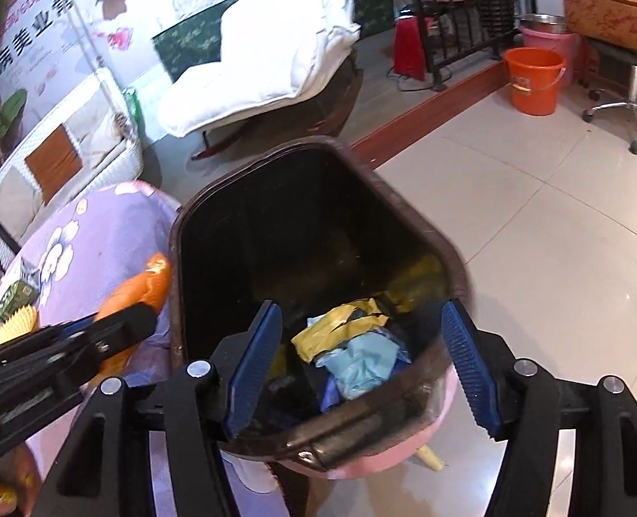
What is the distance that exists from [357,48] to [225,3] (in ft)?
3.307

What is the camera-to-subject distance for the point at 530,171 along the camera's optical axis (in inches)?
35.97

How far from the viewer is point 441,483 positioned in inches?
20.59

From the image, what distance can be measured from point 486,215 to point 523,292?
294mm

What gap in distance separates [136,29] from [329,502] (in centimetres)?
282.8

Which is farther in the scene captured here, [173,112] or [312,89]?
[173,112]

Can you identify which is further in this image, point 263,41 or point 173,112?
point 263,41

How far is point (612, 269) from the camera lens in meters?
0.604

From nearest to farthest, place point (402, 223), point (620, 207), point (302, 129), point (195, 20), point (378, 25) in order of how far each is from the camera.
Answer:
point (402, 223), point (620, 207), point (302, 129), point (195, 20), point (378, 25)

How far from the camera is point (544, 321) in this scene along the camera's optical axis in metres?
0.632

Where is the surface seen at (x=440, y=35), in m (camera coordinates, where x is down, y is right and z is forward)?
(-0.951, 0.495, 1.056)

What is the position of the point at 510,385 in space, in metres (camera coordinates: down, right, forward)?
(0.035, 0.049, 0.068)

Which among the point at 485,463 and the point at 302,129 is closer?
the point at 485,463

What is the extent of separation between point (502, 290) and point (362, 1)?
7.724 ft

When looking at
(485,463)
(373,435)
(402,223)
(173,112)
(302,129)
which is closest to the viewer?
(373,435)

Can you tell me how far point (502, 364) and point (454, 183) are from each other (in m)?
1.061

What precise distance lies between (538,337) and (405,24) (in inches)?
55.14

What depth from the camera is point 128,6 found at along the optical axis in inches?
58.97

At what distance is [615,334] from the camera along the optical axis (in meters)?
0.516

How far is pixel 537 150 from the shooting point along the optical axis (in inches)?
37.66

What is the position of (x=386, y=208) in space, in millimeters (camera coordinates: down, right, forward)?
(-39, 52, 244)

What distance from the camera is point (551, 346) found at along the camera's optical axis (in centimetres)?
59.2

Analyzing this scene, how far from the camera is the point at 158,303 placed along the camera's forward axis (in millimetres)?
157
